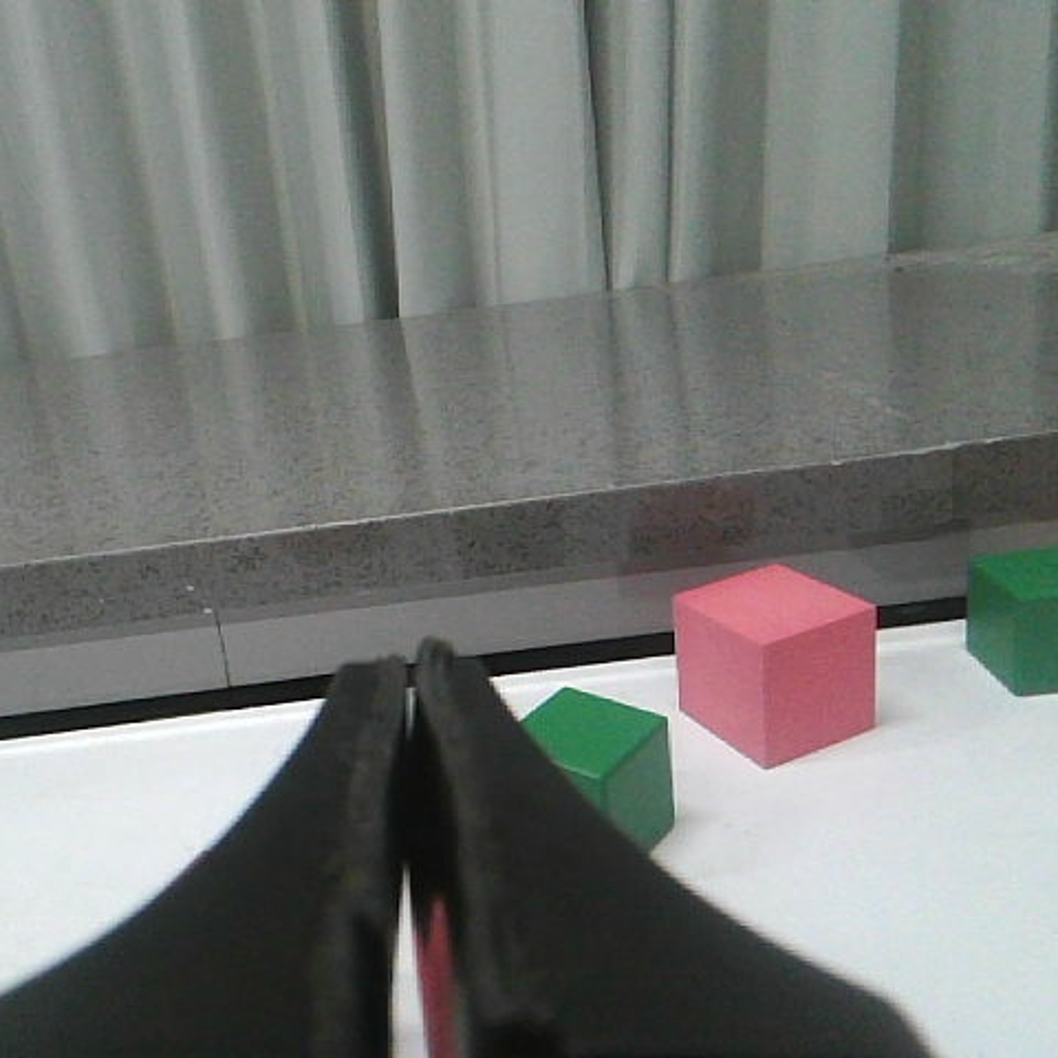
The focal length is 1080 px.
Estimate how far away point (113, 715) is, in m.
0.579
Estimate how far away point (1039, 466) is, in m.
0.537
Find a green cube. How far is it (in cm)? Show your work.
Location: (609, 743)
Opposite edges: (559, 690), (674, 805)
Apparent span = sqrt((674 - 559)^2 + (805 - 690)^2) = 163 px
Physical span: about 6.2 cm
Depth = focal length * physical span / apparent span = 1080 * 6.2 / 163 = 41.1 cm
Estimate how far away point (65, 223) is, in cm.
110.2
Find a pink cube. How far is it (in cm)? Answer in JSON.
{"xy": [774, 649], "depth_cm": 44.8}
